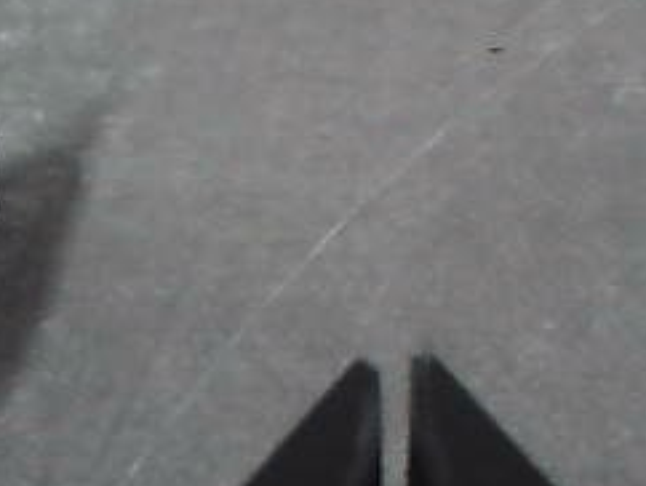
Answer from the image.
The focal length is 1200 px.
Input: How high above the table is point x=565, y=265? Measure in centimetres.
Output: 0.0 cm
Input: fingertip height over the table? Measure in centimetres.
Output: 12.9 cm
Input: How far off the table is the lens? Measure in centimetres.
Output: 21.8 cm
